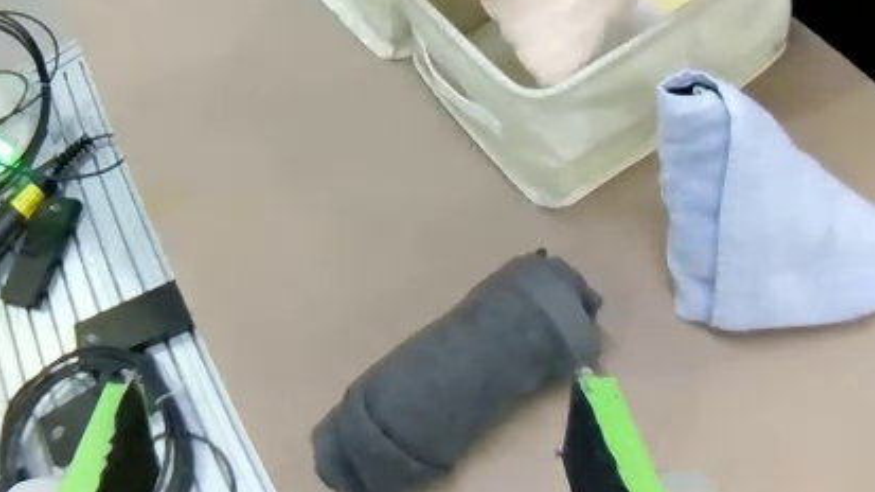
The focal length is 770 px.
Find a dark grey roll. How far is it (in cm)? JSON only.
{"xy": [465, 376], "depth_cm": 45.8}
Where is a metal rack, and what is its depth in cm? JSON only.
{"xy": [126, 230], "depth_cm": 88.5}
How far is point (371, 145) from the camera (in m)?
0.67
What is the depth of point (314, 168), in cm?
67.3
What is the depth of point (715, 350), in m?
0.49
